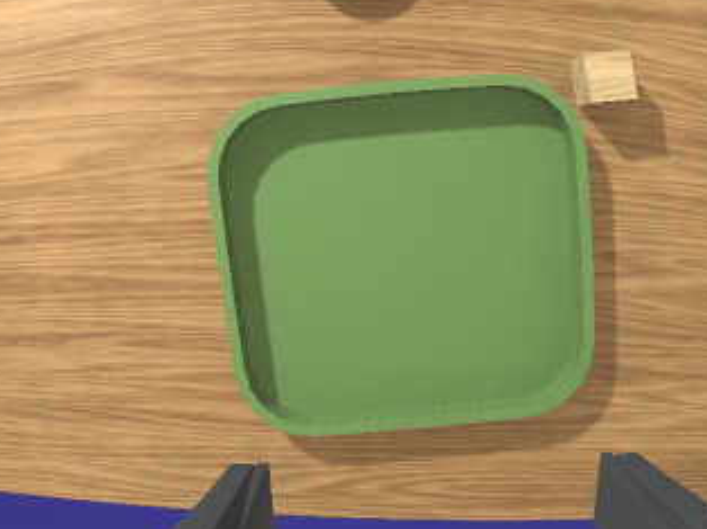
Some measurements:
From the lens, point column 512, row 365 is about 42 cm away.
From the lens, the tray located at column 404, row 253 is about 42 cm away.
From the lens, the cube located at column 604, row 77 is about 37 cm away.
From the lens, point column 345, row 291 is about 42 cm away.
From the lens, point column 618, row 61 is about 37 cm away.
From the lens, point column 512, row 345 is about 42 cm away.
